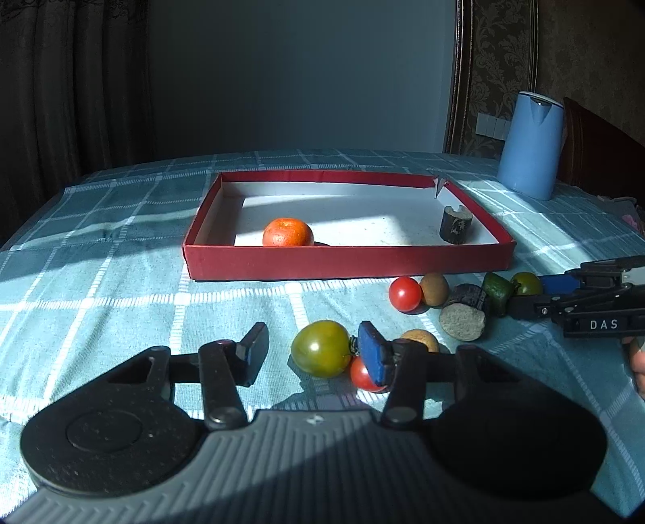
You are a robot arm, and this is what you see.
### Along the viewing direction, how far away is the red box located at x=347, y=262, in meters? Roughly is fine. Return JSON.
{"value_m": 0.24}

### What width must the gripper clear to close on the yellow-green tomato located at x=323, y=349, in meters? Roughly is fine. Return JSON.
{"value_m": 0.03}

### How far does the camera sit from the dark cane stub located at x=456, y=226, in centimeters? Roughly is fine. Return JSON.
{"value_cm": 30}

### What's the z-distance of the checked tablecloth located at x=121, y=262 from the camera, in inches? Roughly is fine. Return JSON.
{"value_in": 10}

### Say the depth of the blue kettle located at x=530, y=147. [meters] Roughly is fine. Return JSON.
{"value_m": 0.49}

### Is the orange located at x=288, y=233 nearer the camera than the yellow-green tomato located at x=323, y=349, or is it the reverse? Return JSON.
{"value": "yellow-green tomato"}

